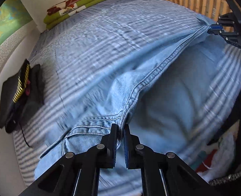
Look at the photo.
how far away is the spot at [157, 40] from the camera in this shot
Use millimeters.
Maybe 270 mm.
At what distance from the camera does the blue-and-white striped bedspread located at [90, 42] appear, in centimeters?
Roughly 36.1 cm.
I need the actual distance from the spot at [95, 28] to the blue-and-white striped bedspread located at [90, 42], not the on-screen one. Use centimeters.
approx 13.8 cm
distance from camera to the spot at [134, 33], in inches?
Maybe 12.6 in.
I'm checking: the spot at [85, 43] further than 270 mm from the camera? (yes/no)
yes
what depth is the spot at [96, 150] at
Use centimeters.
7.1 cm or so.
